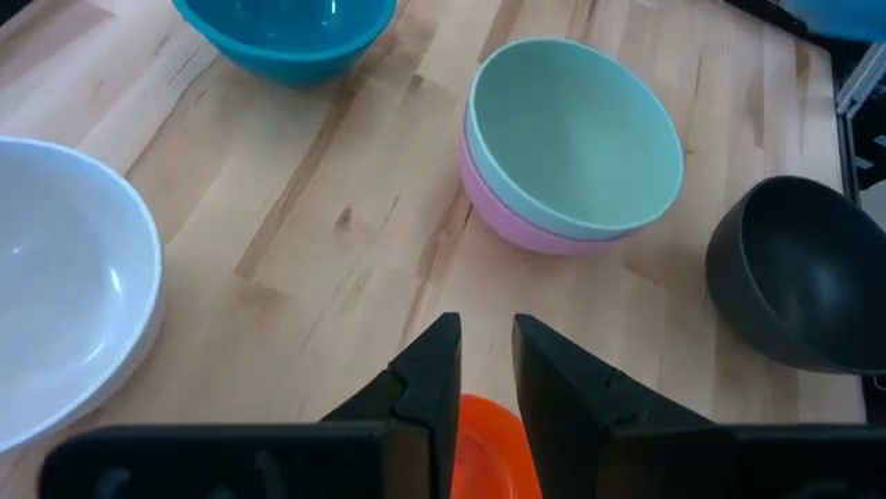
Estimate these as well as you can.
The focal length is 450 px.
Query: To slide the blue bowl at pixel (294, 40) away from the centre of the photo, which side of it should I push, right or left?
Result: right
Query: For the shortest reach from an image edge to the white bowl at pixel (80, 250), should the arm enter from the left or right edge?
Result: left
